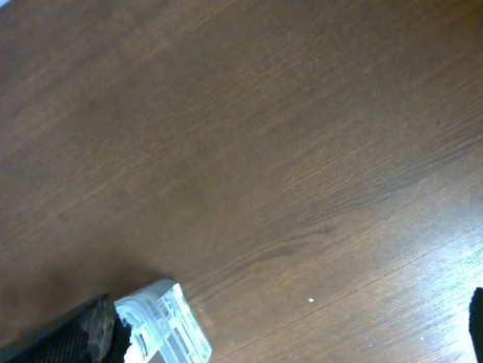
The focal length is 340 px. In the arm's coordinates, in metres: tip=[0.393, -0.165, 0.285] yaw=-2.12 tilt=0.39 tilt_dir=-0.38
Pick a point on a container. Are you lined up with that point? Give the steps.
Container: at (168, 353)
Going straight down, the gripper lands at: (299, 206)
Gap right in the picture ≈ -0.118 m
Gap up in the picture ≈ -0.129 m
Picture right, in the arm's axes = (cos(yaw), sin(yaw)) = (cos(-2.12), sin(-2.12)) = (-0.522, -0.853)
Picture up, in the arm's axes = (-sin(yaw), cos(yaw)) = (0.853, -0.522)
Move = gap right × picture right + gap up × picture up = -0.118 × (-0.522, -0.853) + (-0.129) × (0.853, -0.522) = (-0.048, 0.168) m
Goal = tip + move = (0.393, -0.165) + (-0.048, 0.168) = (0.345, 0.003) m
Distance to move = √((-0.048)² + 0.168²) = 0.175 m
Lined up (within 0.02 m)? 0.175 ≥ 0.02, so no
